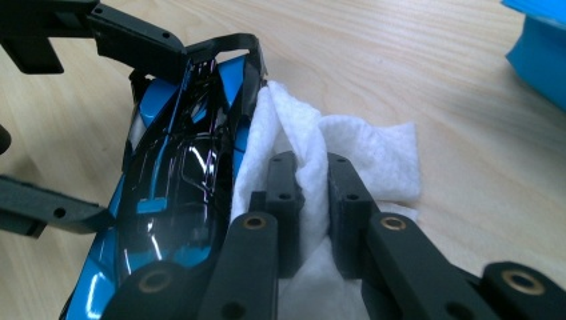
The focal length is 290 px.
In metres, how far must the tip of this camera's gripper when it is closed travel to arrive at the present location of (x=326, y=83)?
0.06

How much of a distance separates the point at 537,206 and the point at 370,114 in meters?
0.07

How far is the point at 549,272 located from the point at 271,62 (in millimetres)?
151

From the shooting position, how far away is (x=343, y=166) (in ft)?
0.28

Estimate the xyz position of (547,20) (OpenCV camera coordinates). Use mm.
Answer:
(74, -39, 81)

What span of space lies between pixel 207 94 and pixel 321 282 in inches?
3.49

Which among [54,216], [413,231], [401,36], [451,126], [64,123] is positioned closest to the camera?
[413,231]

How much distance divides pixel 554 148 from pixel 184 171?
13.0 cm

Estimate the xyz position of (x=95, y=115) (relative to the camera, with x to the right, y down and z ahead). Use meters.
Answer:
(-0.127, -0.030, 0.196)

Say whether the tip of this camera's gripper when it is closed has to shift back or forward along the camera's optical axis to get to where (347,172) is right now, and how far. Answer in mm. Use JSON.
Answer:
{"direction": "back", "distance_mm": 30}

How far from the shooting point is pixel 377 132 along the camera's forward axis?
9.7 cm

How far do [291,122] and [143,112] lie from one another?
0.249 feet

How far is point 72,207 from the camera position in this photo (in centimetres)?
8.8

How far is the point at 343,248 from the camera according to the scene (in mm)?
73

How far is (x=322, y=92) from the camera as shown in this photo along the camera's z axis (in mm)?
146

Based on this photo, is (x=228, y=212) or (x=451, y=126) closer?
(x=228, y=212)

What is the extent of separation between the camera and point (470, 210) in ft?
0.32

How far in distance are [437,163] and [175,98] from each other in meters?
0.11

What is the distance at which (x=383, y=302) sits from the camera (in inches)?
2.37

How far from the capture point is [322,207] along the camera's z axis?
8.2 cm

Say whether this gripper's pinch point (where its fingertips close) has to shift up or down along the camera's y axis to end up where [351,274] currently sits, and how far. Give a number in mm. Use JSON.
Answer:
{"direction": "down", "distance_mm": 23}

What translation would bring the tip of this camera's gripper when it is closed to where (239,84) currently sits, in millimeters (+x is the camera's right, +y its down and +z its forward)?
(-26, -37, 5)

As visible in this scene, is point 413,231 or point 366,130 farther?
point 366,130

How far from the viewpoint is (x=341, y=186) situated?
0.249ft

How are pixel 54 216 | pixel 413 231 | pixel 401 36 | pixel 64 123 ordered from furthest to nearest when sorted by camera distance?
pixel 64 123 → pixel 401 36 → pixel 54 216 → pixel 413 231

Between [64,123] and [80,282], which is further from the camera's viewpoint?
[64,123]

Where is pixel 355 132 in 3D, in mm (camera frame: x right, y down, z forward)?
(24, -9, 95)
